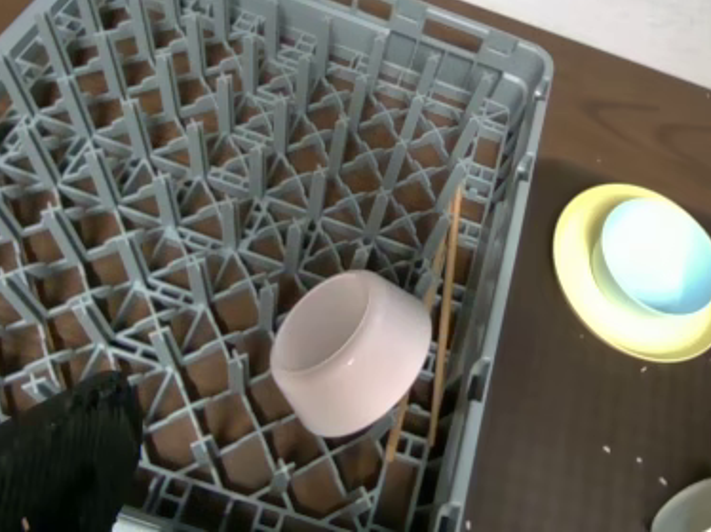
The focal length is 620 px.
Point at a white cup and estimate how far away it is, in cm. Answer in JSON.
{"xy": [350, 348], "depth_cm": 39.4}
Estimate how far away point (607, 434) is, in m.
0.522
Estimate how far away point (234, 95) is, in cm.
61.3
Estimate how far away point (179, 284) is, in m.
0.506
